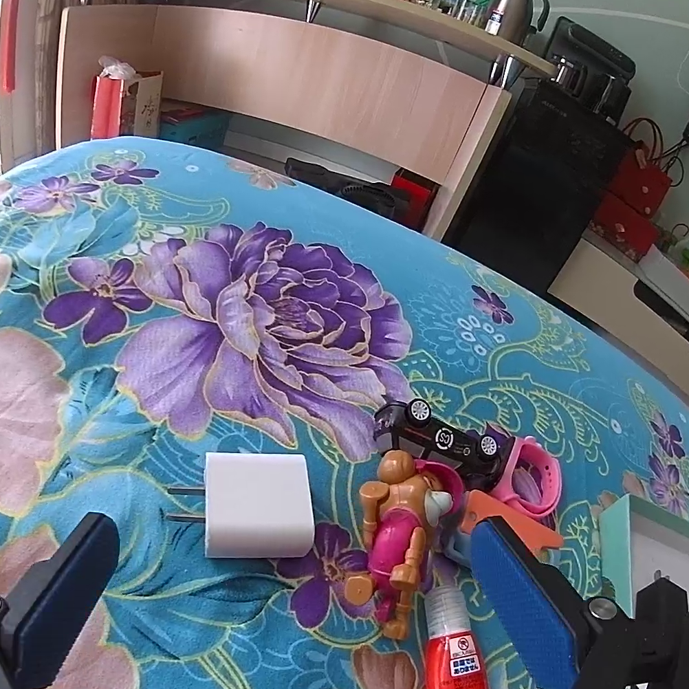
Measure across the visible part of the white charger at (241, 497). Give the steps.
Real size ≈ 4.3 cm
Edges: (241, 452), (241, 558)
Size in pixels = 558 − 452 = 106 px
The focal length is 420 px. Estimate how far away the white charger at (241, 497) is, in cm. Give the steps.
Distance from the camera = focal length × real size ÷ size in pixels = 420 × 4.3 ÷ 106 = 17.0 cm
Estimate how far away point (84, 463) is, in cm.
17.2
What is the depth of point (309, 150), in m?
1.43
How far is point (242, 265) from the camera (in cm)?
29.0
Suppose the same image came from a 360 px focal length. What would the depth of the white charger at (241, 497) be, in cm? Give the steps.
Distance from the camera = focal length × real size ÷ size in pixels = 360 × 4.3 ÷ 106 = 14.6 cm
